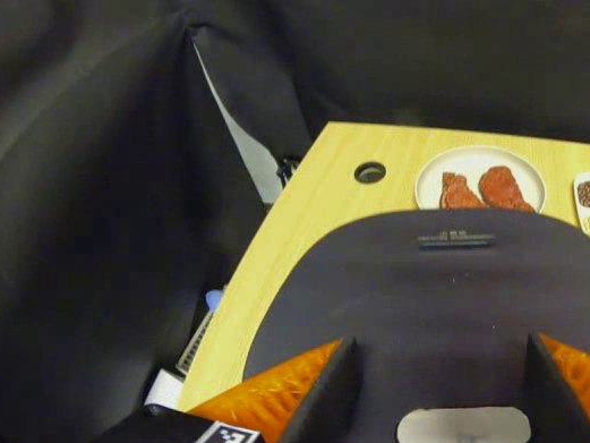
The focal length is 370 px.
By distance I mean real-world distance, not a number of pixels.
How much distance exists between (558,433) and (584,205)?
47.8 cm

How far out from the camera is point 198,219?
41.39 inches

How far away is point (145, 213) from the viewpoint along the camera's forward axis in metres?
0.845

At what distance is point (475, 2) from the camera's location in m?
0.416

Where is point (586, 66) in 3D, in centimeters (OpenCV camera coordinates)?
(43.2, -28.5, 37.9)

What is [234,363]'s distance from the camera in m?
0.459

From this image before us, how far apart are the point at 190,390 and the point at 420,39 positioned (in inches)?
28.59

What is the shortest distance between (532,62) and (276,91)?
26.52 inches

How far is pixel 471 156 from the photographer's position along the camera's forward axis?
1.770 ft

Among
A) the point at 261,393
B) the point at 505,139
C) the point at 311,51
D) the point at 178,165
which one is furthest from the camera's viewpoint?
the point at 178,165

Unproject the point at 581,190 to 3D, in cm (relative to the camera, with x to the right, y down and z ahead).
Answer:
(42.5, -4.8, 41.7)

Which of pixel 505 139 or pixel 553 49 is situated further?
pixel 505 139

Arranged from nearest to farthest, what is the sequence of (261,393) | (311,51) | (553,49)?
(261,393) → (553,49) → (311,51)

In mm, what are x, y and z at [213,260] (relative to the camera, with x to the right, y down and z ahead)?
(-268, 137, 1141)

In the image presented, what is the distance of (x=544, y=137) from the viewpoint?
21.11 inches

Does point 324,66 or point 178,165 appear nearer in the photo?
point 324,66

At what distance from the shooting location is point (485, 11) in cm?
41.9

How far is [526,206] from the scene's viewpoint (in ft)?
1.429

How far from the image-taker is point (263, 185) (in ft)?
4.323

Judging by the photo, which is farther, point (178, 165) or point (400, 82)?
point (178, 165)

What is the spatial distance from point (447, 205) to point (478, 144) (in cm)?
19.3

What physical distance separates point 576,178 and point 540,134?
15.6cm

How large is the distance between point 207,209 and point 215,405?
1.013 metres
